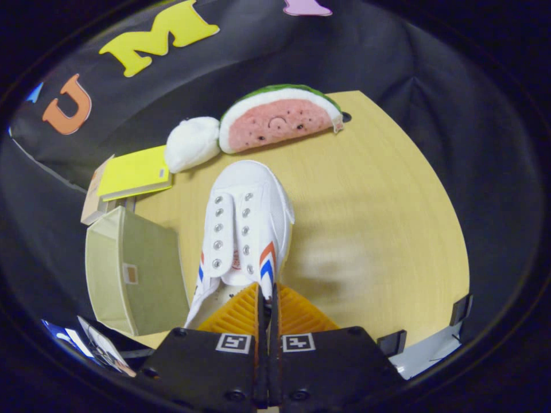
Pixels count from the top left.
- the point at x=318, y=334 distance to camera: 6.1cm.
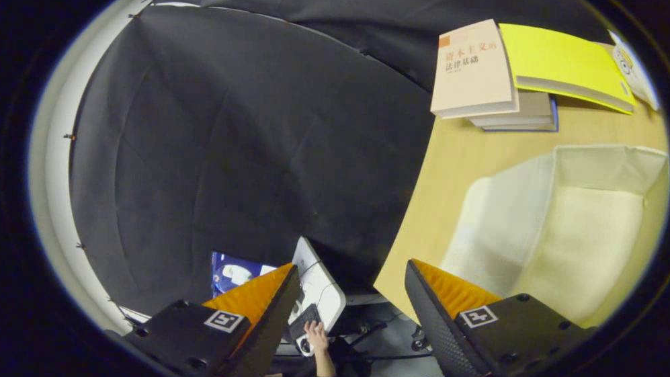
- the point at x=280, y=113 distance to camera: 67.3cm.
